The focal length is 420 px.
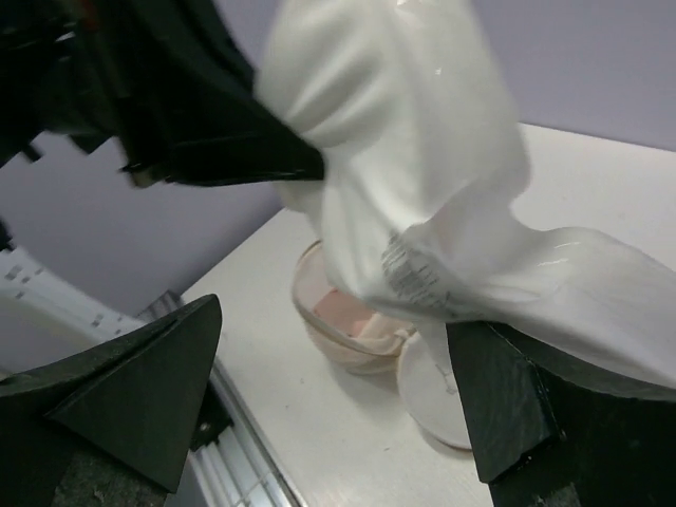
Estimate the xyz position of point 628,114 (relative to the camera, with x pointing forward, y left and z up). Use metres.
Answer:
(0.616, -0.424, 0.205)

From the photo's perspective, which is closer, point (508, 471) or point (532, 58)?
point (508, 471)

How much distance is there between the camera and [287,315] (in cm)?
70.1

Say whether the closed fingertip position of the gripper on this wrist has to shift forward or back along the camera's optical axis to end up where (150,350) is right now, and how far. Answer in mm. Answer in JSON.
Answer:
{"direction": "back", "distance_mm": 53}

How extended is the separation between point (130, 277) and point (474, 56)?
0.852 m

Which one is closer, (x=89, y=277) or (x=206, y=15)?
(x=206, y=15)

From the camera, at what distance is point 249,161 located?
21.2cm

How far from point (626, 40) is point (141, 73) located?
62.5 centimetres

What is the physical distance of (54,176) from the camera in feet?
2.269

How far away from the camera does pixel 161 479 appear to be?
0.102 meters

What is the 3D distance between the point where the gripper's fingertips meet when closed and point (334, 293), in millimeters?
469

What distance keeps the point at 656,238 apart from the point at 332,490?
0.507 m

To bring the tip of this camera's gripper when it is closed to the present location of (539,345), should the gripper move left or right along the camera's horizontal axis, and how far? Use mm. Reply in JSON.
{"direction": "right", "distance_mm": 50}

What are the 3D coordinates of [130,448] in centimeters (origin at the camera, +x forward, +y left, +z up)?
(8.8, 4.6, -4.2)

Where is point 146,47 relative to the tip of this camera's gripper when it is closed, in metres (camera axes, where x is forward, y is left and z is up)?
(0.040, 0.087, 0.112)

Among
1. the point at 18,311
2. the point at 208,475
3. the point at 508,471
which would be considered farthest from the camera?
the point at 208,475

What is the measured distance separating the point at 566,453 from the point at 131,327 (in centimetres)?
59.0

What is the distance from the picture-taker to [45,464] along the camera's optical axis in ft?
0.213

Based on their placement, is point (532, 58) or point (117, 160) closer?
point (532, 58)

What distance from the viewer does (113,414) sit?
0.082 meters

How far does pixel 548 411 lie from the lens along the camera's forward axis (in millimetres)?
72

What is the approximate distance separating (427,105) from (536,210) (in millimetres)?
557

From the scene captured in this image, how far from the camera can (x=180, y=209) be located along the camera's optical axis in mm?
838

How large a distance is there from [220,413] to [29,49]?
51.4 cm

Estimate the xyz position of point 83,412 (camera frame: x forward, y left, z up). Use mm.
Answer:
(73, 47, -29)

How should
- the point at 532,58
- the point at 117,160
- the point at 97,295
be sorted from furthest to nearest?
the point at 97,295 > the point at 117,160 > the point at 532,58

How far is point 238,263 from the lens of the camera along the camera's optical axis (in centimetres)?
86.3
